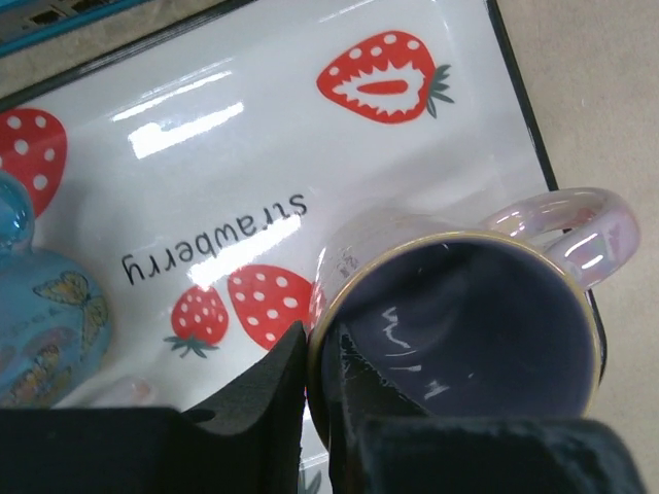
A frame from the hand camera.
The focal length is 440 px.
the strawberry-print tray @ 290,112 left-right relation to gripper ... left
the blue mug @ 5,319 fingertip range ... 5 in
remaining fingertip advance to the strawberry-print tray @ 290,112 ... 5 in
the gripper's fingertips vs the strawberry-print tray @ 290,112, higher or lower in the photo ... lower
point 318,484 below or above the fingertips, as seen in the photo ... below
